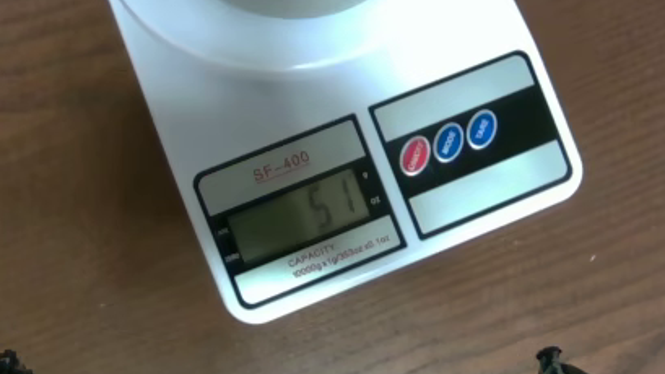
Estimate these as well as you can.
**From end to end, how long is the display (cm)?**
5.1 cm

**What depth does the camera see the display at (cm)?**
20.4 cm

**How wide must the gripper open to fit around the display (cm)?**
2.1 cm

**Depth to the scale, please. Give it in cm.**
20.7 cm

